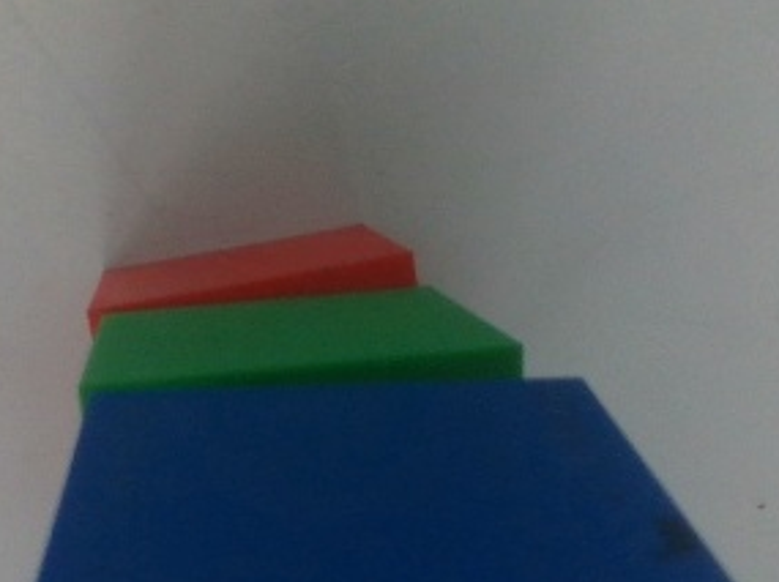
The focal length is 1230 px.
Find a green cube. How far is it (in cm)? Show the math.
Pixel: (394, 334)
Endpoints: (91, 357), (498, 330)
Span in the image = √((498 − 91)² + (357 − 330)²) = 408 px
Actual span ≈ 5.7 cm
Depth = focal length × actual span / span in the image = 1230 × 5.7 / 408 = 17.2 cm
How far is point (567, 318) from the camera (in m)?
0.231
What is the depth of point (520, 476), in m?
0.123
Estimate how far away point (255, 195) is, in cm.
22.0
